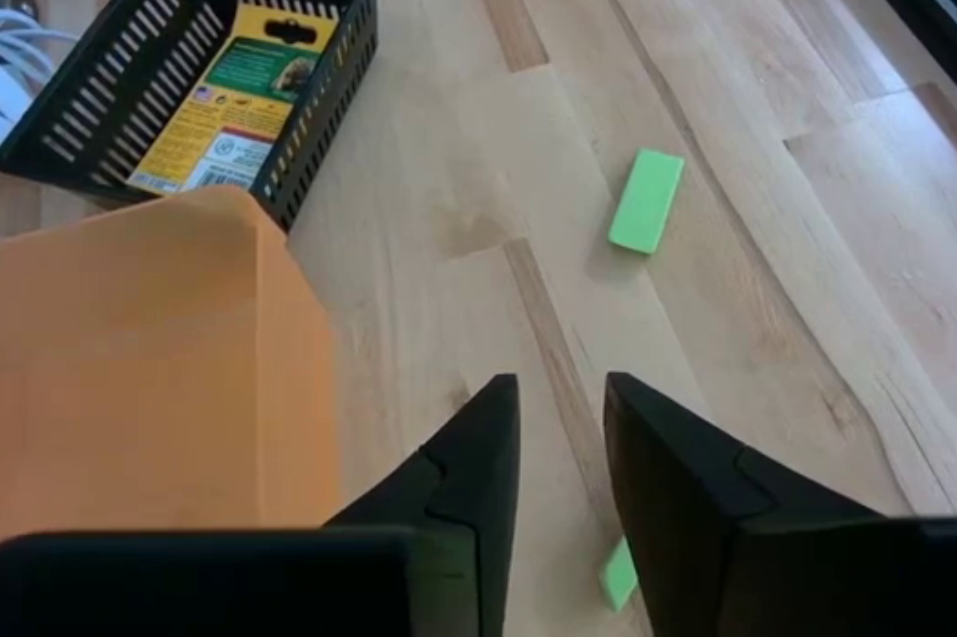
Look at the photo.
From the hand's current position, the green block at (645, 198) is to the right.
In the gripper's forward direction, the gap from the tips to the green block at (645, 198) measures 17 centimeters.
